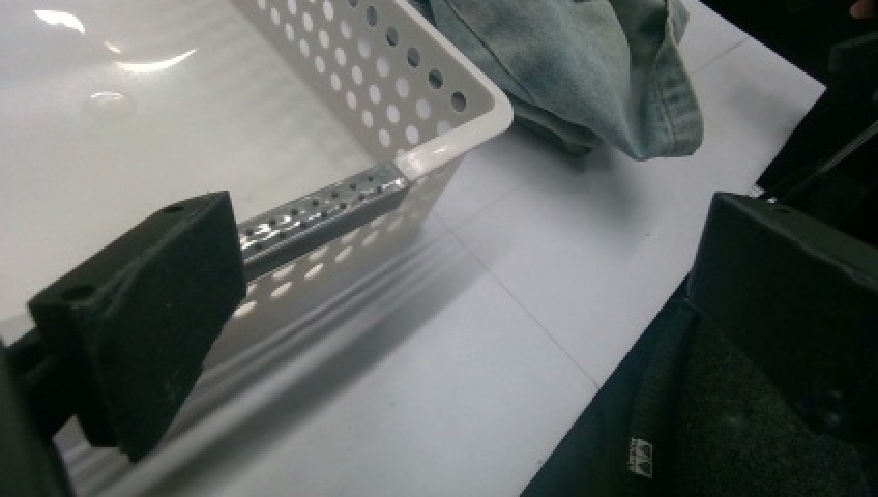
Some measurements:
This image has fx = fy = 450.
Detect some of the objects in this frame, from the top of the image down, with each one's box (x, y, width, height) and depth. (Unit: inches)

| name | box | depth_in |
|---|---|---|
| blue denim cloth | [410, 0, 294, 159] | 9.6 |
| white plastic basket | [0, 0, 511, 383] | 8.4 |

